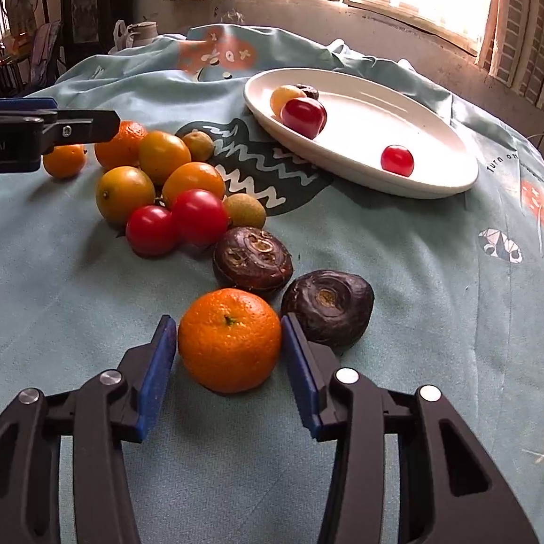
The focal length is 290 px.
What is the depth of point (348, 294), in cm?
13.0
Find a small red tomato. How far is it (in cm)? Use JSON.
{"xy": [200, 217], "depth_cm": 15.0}
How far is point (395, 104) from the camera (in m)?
0.30
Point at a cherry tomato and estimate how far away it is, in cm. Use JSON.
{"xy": [396, 159], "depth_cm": 19.5}
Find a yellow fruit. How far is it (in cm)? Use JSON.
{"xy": [125, 189], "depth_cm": 16.0}
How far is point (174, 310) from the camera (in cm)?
14.6
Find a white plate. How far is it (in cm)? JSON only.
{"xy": [370, 117], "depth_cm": 29.2}
